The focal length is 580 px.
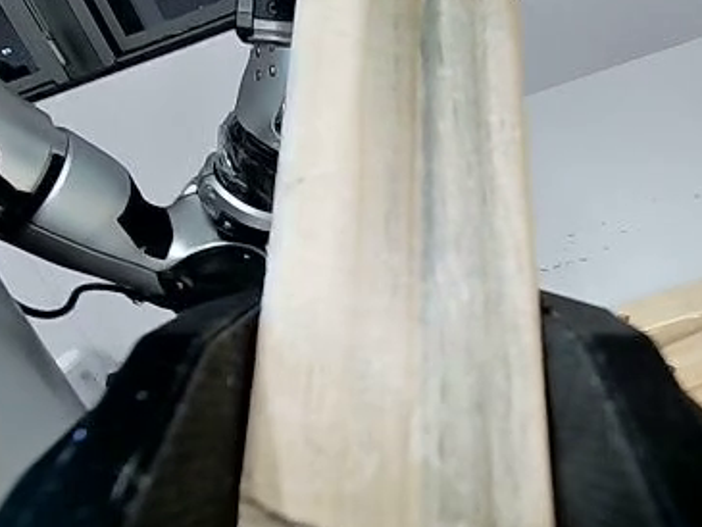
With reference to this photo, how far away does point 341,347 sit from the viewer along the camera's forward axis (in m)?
0.08

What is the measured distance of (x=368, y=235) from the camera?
89 millimetres

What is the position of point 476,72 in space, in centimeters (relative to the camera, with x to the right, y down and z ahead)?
(2.1, -3.3, 9.8)

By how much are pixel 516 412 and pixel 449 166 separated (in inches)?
1.57

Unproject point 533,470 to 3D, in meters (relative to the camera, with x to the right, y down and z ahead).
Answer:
(0.023, 0.026, 0.070)

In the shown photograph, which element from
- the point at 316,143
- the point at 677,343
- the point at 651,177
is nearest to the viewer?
the point at 316,143

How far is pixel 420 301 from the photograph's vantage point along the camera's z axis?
0.272 feet

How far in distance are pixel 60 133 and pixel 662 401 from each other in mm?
370

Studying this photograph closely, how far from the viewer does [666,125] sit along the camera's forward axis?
1.854 feet

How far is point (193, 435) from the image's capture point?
0.07 m

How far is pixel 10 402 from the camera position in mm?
223

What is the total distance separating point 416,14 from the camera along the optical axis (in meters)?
0.10

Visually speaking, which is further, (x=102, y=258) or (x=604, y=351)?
(x=102, y=258)

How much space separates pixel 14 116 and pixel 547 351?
1.103 feet

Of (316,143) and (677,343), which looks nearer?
(316,143)

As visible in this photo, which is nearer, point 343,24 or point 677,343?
point 343,24

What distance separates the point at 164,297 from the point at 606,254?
31.5cm

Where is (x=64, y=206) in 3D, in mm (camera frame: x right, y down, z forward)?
(-155, -31, 343)

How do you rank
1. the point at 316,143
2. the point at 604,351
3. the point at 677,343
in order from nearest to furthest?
the point at 604,351 → the point at 316,143 → the point at 677,343

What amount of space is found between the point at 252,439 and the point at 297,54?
0.220 ft

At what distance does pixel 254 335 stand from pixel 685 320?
1.053 ft

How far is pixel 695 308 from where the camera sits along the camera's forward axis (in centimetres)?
33.1

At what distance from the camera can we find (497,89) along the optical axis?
96mm
